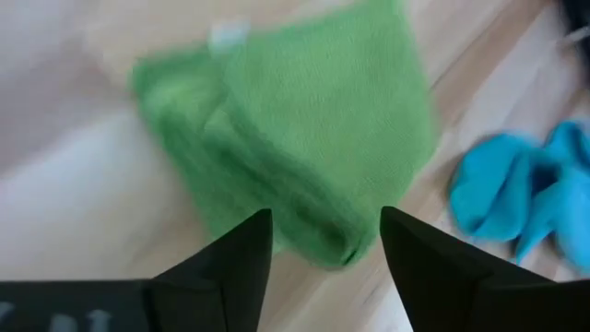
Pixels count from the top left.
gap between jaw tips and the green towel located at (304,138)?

5.8 cm

